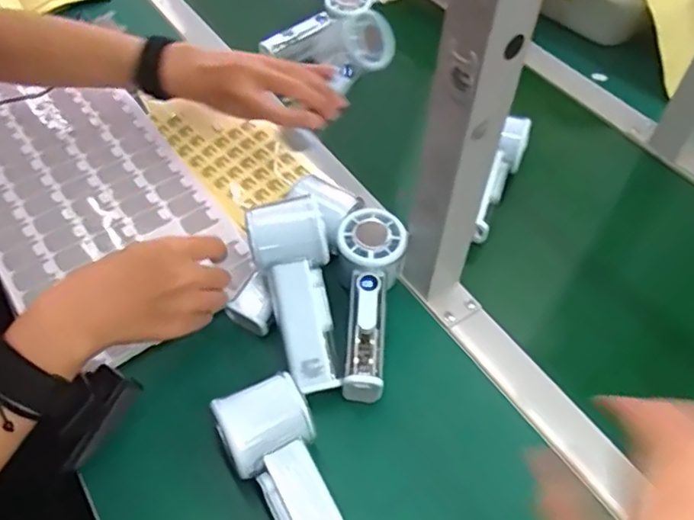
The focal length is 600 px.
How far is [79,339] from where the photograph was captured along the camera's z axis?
1.301 ft

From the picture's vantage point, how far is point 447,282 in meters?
0.527

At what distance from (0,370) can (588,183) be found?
748 mm

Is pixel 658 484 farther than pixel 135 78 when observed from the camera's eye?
No

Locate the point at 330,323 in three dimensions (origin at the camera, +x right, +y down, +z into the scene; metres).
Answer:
(-0.013, 0.049, 0.465)

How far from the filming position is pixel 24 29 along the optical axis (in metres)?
0.554

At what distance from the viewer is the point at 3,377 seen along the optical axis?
0.390 meters

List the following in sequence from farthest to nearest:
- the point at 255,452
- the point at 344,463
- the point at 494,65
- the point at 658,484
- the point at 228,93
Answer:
the point at 228,93 → the point at 344,463 → the point at 255,452 → the point at 494,65 → the point at 658,484

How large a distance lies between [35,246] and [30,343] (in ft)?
0.621

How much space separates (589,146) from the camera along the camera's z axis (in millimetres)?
836

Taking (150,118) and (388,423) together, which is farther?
(150,118)

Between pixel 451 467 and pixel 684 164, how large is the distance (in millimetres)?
441

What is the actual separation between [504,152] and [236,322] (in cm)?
31.5

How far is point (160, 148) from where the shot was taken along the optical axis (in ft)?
2.103

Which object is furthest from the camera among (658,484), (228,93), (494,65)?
(228,93)

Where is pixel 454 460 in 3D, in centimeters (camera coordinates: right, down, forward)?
(8.4, 15.7, 46.9)

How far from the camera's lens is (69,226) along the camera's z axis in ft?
1.838

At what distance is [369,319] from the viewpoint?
18.51 inches

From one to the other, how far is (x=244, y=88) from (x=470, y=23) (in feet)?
0.897

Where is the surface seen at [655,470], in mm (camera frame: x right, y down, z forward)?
(131, 90, 256)

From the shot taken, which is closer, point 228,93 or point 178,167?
point 228,93

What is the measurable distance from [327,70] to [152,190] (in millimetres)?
210

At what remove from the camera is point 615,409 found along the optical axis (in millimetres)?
283
